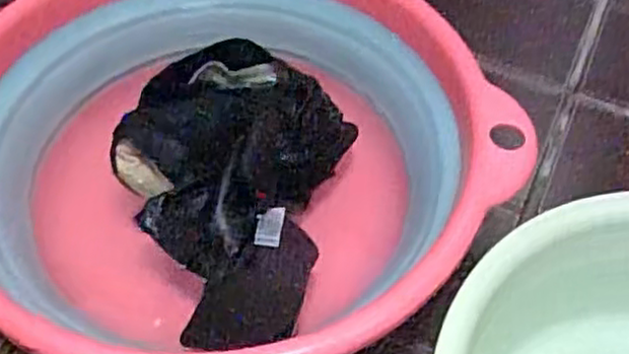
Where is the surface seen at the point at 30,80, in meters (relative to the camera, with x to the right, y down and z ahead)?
(-0.202, -0.069, 0.539)

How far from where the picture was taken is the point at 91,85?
567 millimetres

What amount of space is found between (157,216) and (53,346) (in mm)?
126

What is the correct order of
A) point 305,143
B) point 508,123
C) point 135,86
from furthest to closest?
point 135,86 > point 305,143 > point 508,123

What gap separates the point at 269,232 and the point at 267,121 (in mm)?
82

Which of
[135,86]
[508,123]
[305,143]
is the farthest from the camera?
[135,86]

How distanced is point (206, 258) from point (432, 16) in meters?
0.25

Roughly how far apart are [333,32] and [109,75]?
0.579ft

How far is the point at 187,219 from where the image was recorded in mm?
489

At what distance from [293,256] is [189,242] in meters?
0.07

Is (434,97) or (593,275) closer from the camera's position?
(593,275)

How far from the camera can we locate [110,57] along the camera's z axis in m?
0.58

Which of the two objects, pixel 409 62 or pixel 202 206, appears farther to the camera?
pixel 409 62

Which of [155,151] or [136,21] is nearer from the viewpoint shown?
[155,151]

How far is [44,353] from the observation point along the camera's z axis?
386 mm

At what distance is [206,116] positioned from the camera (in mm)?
517

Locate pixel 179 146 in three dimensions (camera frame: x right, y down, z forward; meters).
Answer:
(-0.091, -0.021, 0.505)

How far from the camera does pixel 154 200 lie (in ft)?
1.64

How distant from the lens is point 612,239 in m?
0.47

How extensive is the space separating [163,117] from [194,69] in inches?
1.71

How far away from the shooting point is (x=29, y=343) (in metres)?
0.39

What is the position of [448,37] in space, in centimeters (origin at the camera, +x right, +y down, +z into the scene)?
(9.9, -10.4, 54.7)

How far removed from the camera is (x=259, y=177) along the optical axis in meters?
0.51
